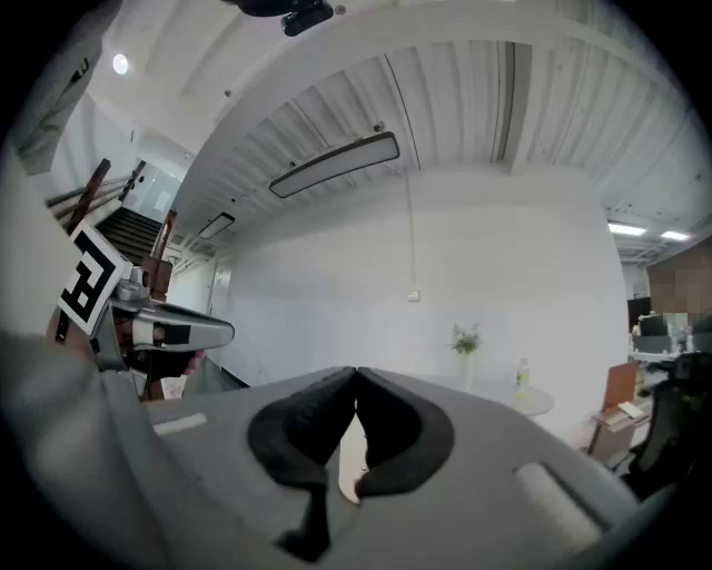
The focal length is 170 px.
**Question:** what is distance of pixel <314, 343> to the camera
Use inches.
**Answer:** ~60.5 inches

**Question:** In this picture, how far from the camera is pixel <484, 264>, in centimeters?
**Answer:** ~102.2 centimeters

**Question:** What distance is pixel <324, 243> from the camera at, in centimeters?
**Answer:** ~172.1 centimeters

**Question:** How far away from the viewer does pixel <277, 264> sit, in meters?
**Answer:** ~2.025 meters

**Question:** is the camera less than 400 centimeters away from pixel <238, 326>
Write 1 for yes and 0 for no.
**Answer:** 1

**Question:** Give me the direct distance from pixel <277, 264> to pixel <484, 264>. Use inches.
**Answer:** ~85.1 inches

